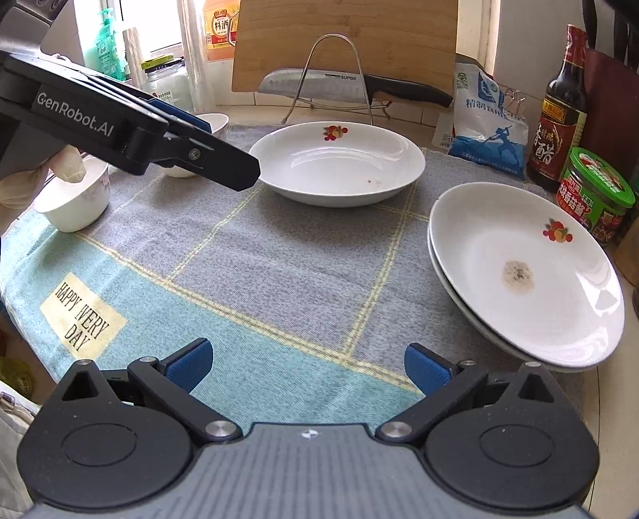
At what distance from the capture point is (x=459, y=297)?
6.05 inches

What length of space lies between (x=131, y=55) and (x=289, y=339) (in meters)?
0.704

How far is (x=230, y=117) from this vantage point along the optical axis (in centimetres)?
48.8

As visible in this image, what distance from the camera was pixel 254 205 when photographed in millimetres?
280

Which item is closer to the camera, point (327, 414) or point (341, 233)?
point (327, 414)

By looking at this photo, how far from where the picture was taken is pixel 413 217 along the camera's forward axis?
258mm

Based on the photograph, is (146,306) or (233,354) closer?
(233,354)

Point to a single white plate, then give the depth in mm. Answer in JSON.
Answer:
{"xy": [338, 164], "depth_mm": 321}

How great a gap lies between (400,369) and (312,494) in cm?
13.8

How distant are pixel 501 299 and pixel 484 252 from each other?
0.049m

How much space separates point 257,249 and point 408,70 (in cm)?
33.9

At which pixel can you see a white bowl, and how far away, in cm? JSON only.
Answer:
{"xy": [76, 204], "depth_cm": 24.0}

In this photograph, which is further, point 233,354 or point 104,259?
point 104,259

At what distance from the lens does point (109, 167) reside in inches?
15.26

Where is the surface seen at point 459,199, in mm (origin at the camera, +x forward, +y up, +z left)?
(220, 63, -126)

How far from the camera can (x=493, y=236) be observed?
22.6cm

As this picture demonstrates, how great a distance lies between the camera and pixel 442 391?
2.74 inches

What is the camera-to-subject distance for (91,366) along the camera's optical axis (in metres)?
0.071

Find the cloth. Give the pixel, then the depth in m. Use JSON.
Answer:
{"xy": [280, 280], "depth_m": 0.214}

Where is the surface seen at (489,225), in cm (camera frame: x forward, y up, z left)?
(22.9, 4.4, -16.1)
